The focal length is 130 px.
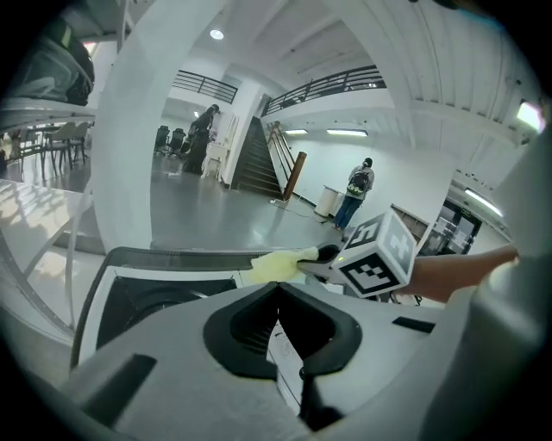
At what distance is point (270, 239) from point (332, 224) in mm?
1887

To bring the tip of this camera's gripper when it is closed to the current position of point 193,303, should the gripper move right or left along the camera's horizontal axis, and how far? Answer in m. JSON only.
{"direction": "left", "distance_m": 0.058}

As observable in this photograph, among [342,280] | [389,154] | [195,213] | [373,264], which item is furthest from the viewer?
[389,154]

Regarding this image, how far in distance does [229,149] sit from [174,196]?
154.3 cm

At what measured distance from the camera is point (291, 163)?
3.519 m

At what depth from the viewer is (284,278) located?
0.250 meters

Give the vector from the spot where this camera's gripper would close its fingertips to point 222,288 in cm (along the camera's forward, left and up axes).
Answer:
(8.9, 9.8, -7.0)

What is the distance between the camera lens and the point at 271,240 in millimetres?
1630

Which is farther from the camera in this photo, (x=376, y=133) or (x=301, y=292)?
(x=376, y=133)

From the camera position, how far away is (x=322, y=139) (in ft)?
12.025

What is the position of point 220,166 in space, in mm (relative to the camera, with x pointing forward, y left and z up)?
(2729, 1251, 1155)

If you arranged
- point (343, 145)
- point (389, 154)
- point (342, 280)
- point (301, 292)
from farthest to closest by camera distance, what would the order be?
point (343, 145) → point (389, 154) → point (342, 280) → point (301, 292)

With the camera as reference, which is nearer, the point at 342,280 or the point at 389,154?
the point at 342,280

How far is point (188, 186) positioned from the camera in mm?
2052

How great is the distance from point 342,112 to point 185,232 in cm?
364.0

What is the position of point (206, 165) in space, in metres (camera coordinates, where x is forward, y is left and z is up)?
(2.622, 1.547, 1.161)

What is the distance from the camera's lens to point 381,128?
223.3 cm

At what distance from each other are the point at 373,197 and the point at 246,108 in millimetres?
3392

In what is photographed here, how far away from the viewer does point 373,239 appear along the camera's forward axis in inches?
4.36

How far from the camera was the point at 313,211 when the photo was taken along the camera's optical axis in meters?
3.409

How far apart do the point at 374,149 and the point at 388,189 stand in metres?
1.079

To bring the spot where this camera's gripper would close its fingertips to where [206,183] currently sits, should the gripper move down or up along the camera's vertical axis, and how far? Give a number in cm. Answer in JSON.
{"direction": "up", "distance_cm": 76.4}

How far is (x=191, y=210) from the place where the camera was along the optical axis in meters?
1.520

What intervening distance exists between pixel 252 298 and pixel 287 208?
9.191 feet

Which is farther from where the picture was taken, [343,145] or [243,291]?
[343,145]

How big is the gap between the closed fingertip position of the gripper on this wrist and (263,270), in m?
0.156

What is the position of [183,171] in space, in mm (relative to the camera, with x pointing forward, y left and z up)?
(2553, 2126, 1051)
